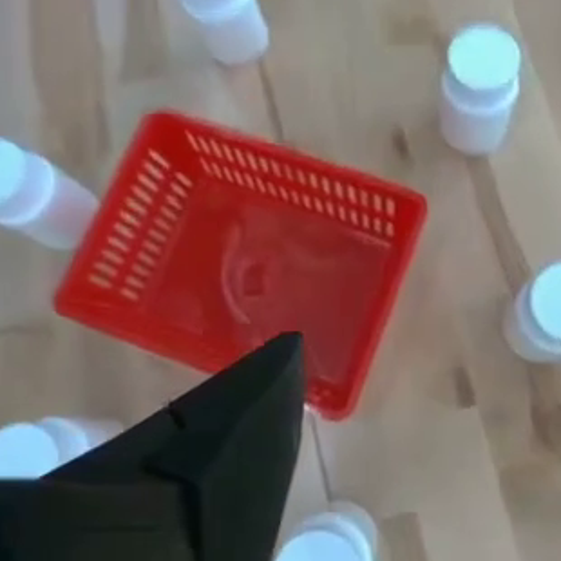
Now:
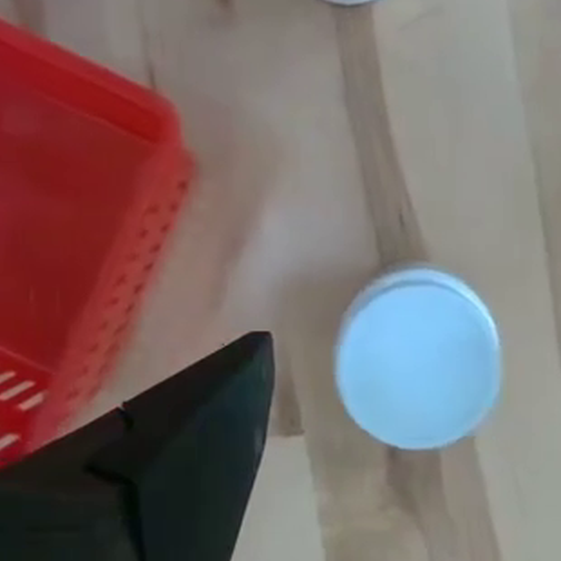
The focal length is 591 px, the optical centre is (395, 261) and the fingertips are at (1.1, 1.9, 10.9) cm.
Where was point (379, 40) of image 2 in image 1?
[494, 172]
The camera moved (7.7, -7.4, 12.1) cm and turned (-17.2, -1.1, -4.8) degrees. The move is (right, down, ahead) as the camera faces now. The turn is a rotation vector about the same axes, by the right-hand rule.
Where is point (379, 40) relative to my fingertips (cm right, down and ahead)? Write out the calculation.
Same point in image 1: (494, 172)
Lens distortion: small
Without the rotation = (494, 172) rotated by (17.2, 1.1, 4.8) degrees = (532, -14)
Disparity in x = 532 - 379 = 153 px
Pixels from centre = 532 - 395 = 137 px
Depth = (focal length × move right - pixels from centre × move ahead) / disparity = (591 × 7.7 - 137 × 12.1) / 153 = (4550.7 - 1657.7) / 153 = 2893 / 153 = 18.9 cm
Right of the camera = (x - centre x) × depth / focal length = (379 - 395) × 18.9 / 591 = -0.5 cm
Down from the camera = (y - centre y) × depth / focal length = (40 - 261) × 18.9 / 591 = -7.1 cm
From the fingertips = (right, down, depth) - fingertips = (-0.5, -7.1, 18.9) - (1.1, 1.9, 10.9) = (-1.6, -9.0, 8.0) cm
Is that point where the fingertips would close? no
